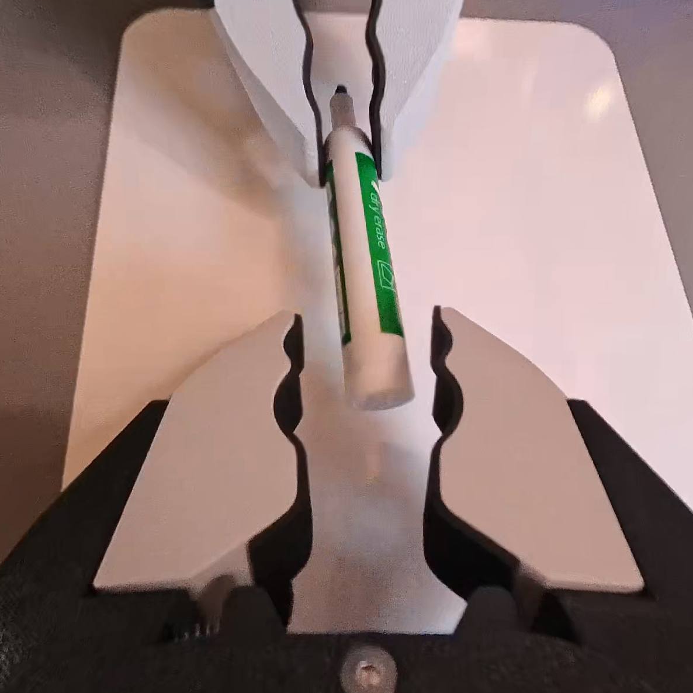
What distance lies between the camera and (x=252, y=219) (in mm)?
187

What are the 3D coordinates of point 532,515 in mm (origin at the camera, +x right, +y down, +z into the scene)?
(28, 25, 70)

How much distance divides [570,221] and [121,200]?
18.2 cm

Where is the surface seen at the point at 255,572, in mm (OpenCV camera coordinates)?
(-13, 33, 69)

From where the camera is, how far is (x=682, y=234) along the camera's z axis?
0.195 m

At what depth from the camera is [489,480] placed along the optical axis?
76mm

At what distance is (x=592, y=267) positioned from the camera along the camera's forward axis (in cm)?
18.8

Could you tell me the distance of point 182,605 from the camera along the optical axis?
6.2 centimetres

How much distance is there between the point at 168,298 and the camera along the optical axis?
0.175 metres

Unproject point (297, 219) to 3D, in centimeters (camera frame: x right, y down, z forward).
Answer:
(-1.9, -5.1, 18.9)

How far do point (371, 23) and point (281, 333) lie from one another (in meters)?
0.091

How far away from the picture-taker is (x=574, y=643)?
0.054 metres

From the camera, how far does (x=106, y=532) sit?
7.0 centimetres

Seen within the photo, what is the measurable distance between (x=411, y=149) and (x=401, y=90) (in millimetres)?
66

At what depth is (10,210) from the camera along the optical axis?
0.185m

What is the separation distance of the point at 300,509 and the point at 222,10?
13.2cm
